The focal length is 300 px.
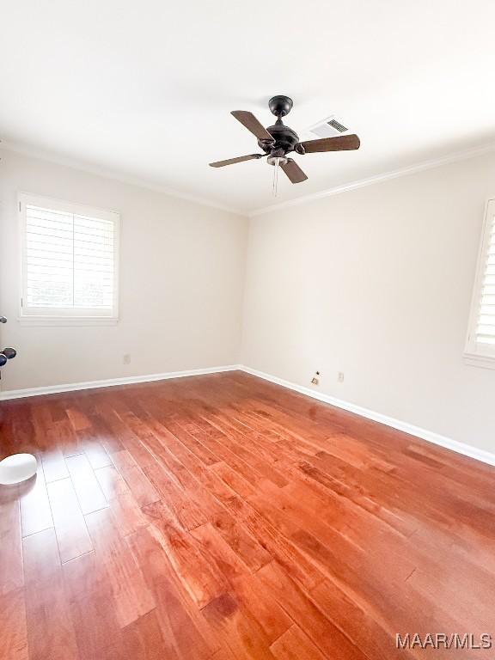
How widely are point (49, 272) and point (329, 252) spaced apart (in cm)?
329

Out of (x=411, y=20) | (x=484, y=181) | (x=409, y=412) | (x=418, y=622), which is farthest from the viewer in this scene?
(x=409, y=412)

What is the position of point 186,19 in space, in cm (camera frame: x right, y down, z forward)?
(-31, -156, 149)

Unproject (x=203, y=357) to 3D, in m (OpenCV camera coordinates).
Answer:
(-0.70, 0.43, 4.71)

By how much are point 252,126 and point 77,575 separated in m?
2.45

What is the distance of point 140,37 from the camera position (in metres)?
1.62

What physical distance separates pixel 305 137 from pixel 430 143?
1.06 m

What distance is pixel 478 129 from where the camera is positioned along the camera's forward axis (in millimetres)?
2271

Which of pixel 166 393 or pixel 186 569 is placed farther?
pixel 166 393

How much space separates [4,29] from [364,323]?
3.57 metres

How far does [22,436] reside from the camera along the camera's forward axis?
8.02ft

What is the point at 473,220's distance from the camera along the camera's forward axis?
2.59 metres

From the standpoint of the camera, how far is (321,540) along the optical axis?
5.17ft

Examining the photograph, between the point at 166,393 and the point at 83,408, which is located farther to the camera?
the point at 166,393

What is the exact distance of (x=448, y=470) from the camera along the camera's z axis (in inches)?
93.5

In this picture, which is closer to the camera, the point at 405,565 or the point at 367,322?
the point at 405,565

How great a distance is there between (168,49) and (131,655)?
2.79 m

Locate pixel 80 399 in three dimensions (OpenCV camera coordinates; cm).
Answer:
(-187, 77, 332)

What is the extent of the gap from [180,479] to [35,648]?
41.1 inches

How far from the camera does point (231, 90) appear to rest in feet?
6.49

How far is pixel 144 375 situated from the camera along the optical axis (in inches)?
163

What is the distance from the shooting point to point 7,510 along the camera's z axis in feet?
5.41

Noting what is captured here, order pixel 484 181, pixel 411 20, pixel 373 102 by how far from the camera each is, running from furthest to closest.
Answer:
1. pixel 484 181
2. pixel 373 102
3. pixel 411 20
